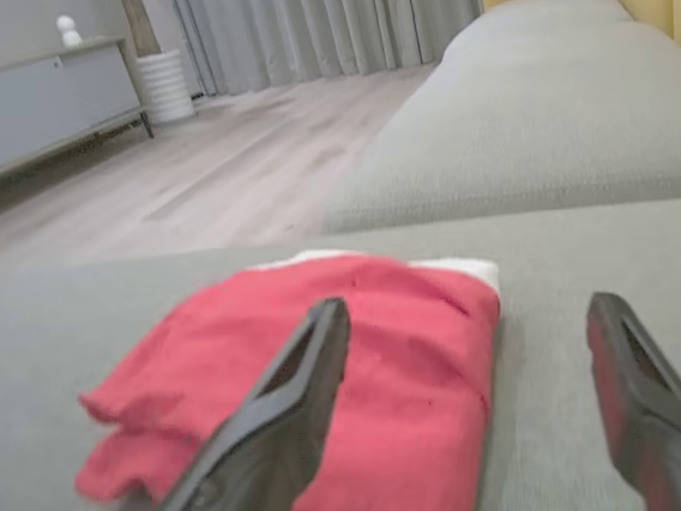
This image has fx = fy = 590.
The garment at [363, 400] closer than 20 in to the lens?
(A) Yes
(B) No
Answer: (A)
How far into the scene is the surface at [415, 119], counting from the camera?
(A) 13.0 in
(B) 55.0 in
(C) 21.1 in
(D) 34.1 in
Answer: (D)
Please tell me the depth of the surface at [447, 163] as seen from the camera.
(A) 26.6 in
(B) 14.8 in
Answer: (A)
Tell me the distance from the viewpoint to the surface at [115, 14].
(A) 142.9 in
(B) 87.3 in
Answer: (A)
